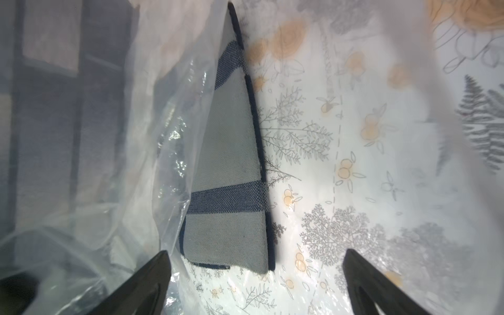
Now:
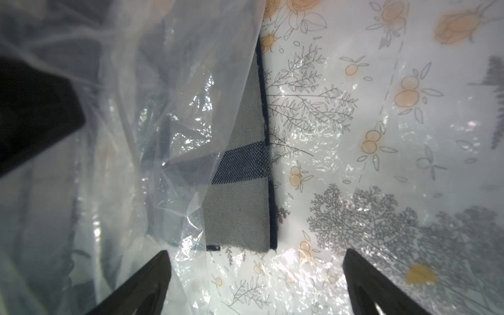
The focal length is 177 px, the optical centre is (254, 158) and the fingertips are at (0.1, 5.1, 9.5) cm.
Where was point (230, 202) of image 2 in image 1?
[235, 229]
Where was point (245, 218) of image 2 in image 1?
[248, 243]
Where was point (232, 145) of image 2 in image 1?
[235, 181]
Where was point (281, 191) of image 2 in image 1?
[277, 210]
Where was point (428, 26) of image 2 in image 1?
[382, 73]
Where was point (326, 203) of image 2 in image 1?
[314, 220]
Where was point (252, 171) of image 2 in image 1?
[252, 205]
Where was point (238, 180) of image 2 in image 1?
[241, 211]
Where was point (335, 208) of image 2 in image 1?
[321, 224]
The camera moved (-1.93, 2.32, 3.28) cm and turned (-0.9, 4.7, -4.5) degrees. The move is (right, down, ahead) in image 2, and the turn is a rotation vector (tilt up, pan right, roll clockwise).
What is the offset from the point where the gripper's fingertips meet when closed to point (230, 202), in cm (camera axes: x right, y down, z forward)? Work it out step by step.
Match in image 1: (235, 229)
Lens distortion: small, but non-square pixels can throw off triangulation
Depth by eye ≈ 18.5 cm
Right of the camera ≈ -2.5 cm
Down from the camera ≈ 4.3 cm
From the fingertips = (right, down, depth) - fingertips = (-2.5, 4.3, 18.5) - (0.1, 5.1, 9.5) = (-2.6, -0.8, 9.0) cm
Would closing now pinch that exact spot? no
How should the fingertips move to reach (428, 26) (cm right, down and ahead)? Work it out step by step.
Match in image 1: (382, 73)
Lens distortion: small
With the camera's turn undone = (382, 73) rotated by (0.9, -4.7, 4.5) degrees = (368, 84)
Parallax in x = 368 - 428 = -60 px
Pixels from centre = 368 - 254 = 114 px
Depth = (focal length × move right - pixels from centre × move ahead) / parallax = (177 × (-1.93) - 114 × 3.28) / (-60) = (-341.61 - 373.92) / (-60) = -715.53 / (-60) = 11.9 cm
Right of the camera ≈ 11.8 cm
Down from the camera ≈ -8.4 cm
From the fingertips = (right, down, depth) - fingertips = (11.8, -8.4, 11.9) - (0.1, 5.1, 9.5) = (11.7, -13.5, 2.4) cm
Would closing now pinch that exact spot? no
